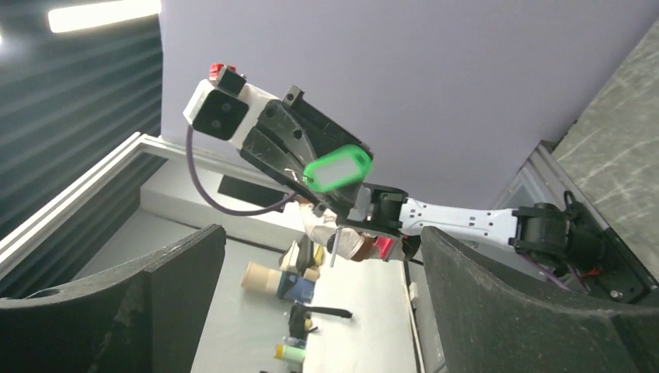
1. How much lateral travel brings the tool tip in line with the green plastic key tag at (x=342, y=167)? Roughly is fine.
Right: 1 cm
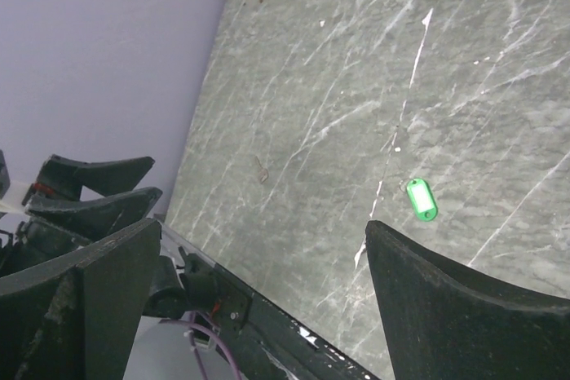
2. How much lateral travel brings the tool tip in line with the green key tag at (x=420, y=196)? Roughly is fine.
Right: 17 cm
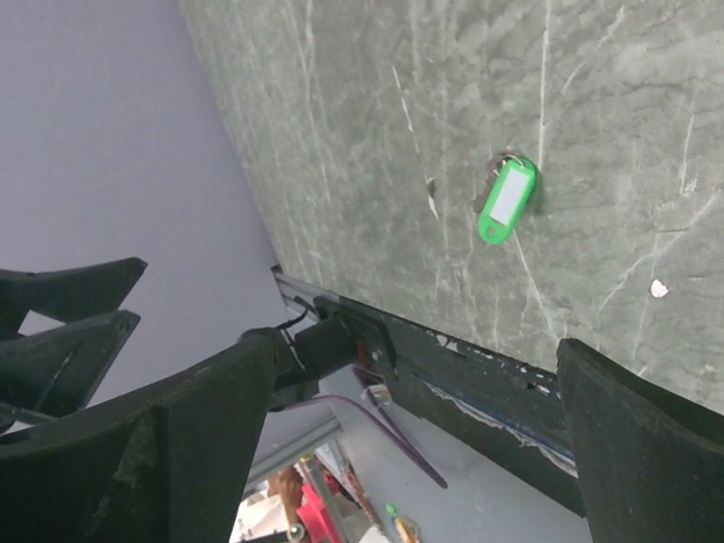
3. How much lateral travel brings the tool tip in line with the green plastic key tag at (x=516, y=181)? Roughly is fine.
Right: 5 cm
